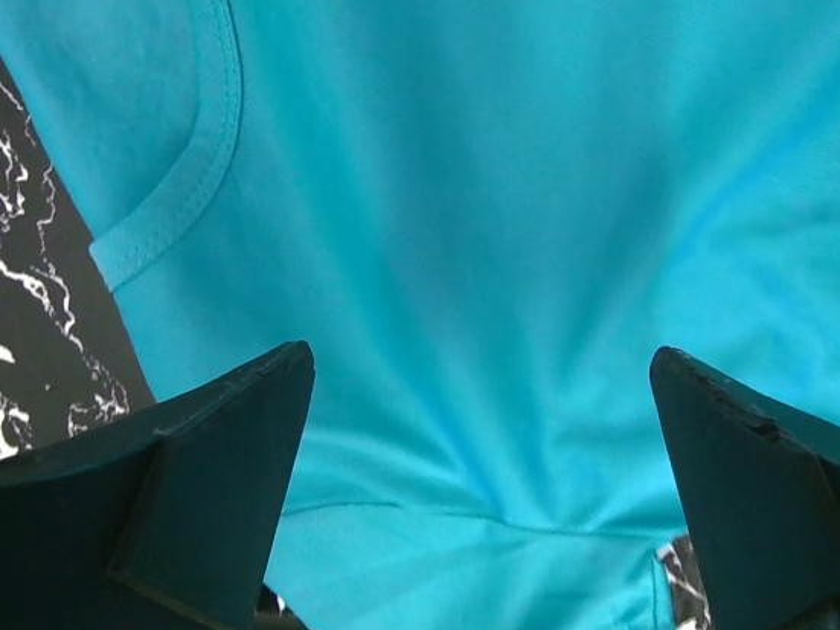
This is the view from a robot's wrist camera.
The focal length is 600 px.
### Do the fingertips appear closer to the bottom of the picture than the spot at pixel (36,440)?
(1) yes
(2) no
(2)

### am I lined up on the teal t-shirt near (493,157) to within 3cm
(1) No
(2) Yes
(2)

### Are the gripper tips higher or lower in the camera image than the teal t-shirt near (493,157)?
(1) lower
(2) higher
(1)

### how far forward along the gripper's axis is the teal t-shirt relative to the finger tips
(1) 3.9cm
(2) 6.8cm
(2)

